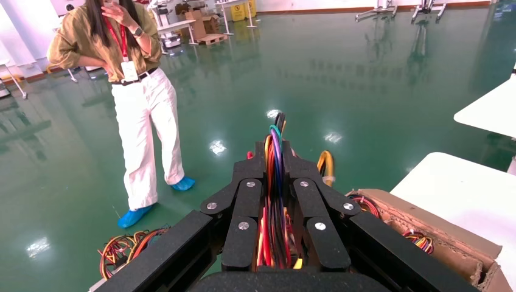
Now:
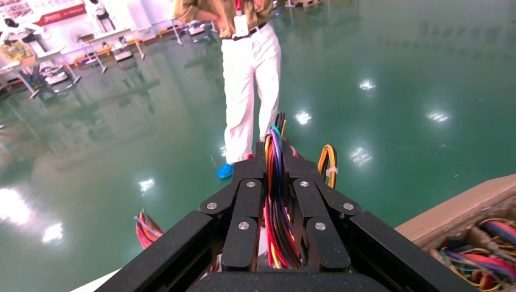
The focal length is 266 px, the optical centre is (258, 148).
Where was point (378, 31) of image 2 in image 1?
[274, 67]
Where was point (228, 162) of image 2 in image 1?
[131, 208]
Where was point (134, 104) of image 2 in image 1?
[16, 151]
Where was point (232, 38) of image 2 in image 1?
[121, 82]
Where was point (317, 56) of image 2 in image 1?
[222, 91]
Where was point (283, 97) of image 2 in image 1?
[190, 132]
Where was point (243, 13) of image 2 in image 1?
[130, 59]
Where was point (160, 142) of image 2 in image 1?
[51, 194]
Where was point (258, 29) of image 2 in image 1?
[148, 74]
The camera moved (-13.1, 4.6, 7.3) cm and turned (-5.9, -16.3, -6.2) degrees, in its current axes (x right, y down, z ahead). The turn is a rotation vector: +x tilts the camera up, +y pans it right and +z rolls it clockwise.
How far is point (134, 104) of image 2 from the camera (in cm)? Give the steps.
Match in image 1: (16, 151)
Lens distortion: small
With the camera's turn undone = (16, 151) rotated by (5.9, 16.3, 6.2) degrees = (129, 107)
Shift in x = 129 - 134 = -5 px, too small to triangulate
Estimated depth ≈ 381.9 cm
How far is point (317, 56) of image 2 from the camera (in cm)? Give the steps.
Match in image 1: (222, 91)
Lens distortion: small
With the camera's turn undone = (222, 91) rotated by (5.9, 16.3, 6.2) degrees = (306, 62)
Shift in x = 306 - 317 = -11 px
Pixels from centre = 306 - 258 = 48 px
Depth = (focal length * move right - pixels from centre * move ahead) / shift = (266 * (-13.1) - 48 * 7.3) / (-11) = (-3484.6 - 350.4) / (-11) = -3835 / (-11) = 348.6 cm
